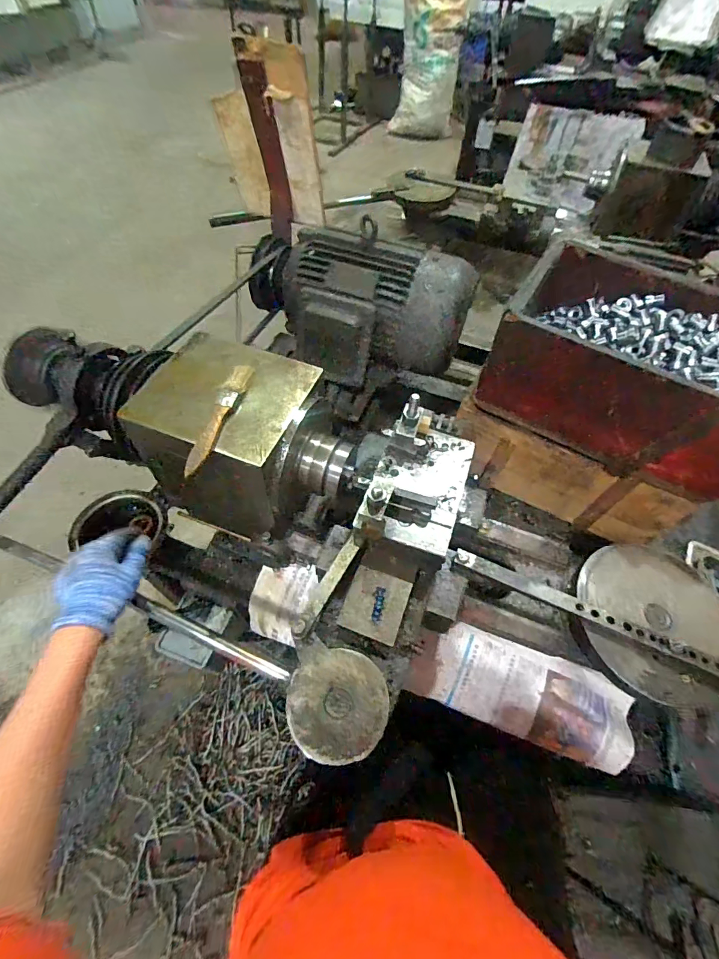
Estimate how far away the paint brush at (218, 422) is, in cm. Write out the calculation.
Edge pixels: (244, 366), (188, 478)
Physical span across the line of sight ≈ 13.0 cm
Apparent span = √((244 − 188)² + (478 − 366)²) = 125 px
Focal length ≈ 410 px
Depth = focal length × physical span ÷ apparent span = 410 × 13.0 ÷ 125 = 42.6 cm
